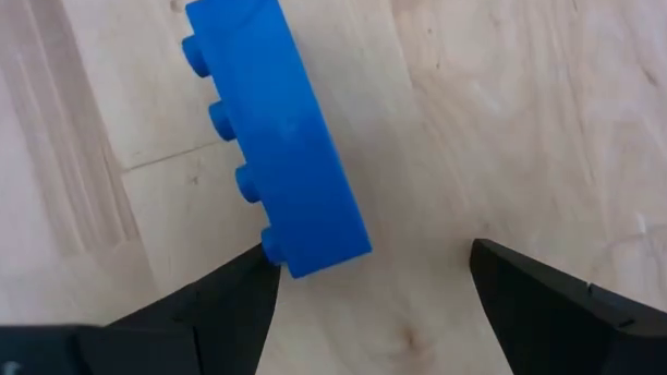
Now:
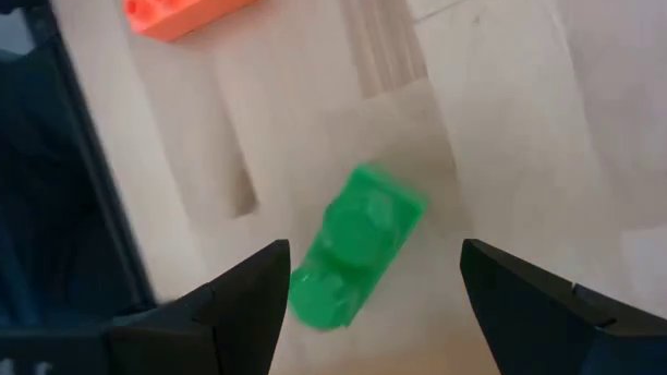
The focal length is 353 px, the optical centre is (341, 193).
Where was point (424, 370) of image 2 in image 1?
out of view
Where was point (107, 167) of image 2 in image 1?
out of view
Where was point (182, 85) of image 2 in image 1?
out of view
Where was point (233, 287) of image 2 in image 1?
on the gripper
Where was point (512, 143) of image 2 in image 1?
hidden
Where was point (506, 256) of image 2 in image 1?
on the gripper
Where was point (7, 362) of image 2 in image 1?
on the gripper
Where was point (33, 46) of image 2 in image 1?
out of view
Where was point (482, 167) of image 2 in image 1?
hidden
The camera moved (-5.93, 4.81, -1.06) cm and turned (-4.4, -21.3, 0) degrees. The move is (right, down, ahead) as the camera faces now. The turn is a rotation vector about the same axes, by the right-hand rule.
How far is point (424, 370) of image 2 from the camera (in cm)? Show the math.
Same point in image 1: out of view, so can't triangulate
Depth by eye ≈ 15.7 cm
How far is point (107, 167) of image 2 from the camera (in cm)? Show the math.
Same point in image 1: out of view, so can't triangulate
Depth by eye ≈ 21.2 cm
